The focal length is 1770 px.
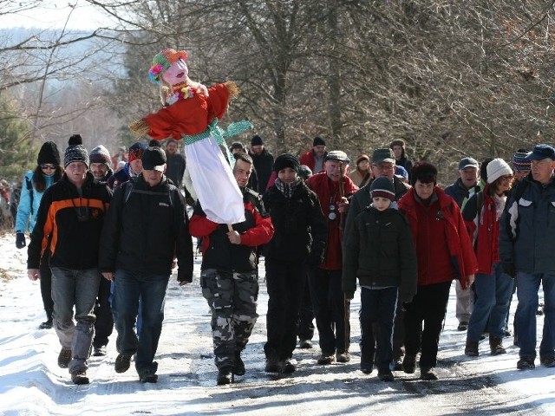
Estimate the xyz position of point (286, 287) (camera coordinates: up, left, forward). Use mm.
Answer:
(-739, -85, 16506)

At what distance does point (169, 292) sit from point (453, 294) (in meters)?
4.47

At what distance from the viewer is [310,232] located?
16891 mm

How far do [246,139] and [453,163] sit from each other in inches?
720

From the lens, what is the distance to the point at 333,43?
42.8 meters

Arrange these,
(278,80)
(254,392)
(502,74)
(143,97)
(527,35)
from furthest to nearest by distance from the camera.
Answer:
(143,97) → (278,80) → (502,74) → (527,35) → (254,392)

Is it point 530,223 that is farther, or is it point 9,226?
point 9,226

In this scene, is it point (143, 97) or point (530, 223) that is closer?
point (530, 223)

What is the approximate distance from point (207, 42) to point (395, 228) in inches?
1157

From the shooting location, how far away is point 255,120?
156 feet

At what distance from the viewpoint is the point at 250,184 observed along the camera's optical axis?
30.8 metres

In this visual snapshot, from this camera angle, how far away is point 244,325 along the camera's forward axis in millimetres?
16006

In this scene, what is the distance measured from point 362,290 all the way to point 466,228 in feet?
8.27

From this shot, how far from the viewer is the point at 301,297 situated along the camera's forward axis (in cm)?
1667

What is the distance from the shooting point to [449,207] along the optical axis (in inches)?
636

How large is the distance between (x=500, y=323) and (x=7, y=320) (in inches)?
278

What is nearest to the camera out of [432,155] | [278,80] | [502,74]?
[502,74]

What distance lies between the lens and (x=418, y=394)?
14.6 metres

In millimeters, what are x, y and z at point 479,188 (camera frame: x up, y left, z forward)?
(222, -2300, 20136)

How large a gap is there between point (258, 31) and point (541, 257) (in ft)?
96.1

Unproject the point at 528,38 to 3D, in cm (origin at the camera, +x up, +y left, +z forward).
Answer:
(234, -347, 2450)

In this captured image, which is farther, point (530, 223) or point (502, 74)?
point (502, 74)

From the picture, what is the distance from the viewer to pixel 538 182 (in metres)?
16.2
